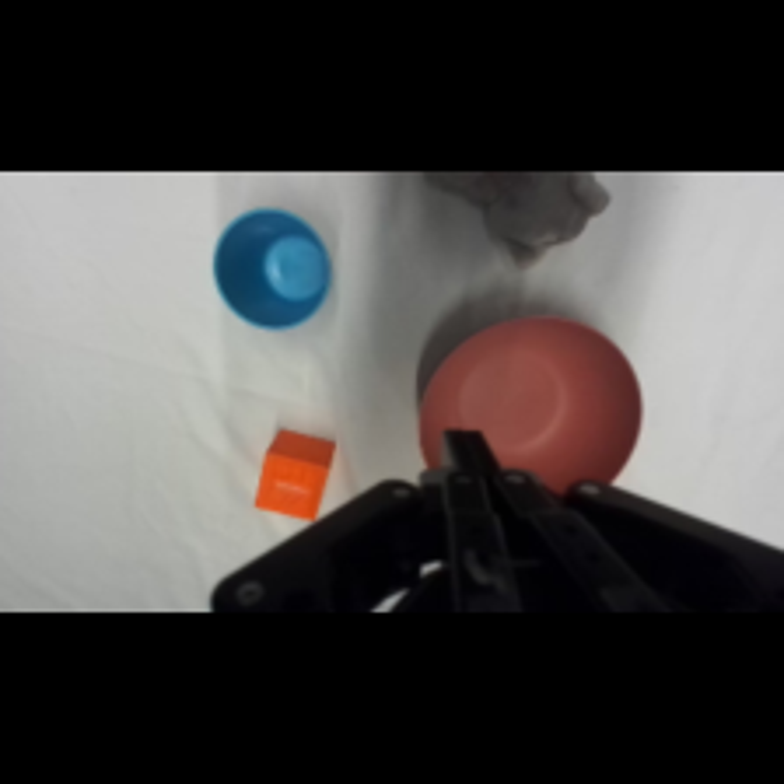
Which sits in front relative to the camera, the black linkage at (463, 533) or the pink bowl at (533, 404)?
the black linkage

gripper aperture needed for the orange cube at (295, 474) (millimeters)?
roughly 56 millimeters

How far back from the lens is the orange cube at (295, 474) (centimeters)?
roughly 36.1 centimeters

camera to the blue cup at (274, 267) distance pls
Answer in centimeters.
roughly 35.7 centimeters

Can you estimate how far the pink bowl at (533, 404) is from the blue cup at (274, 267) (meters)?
roughly 0.258 meters

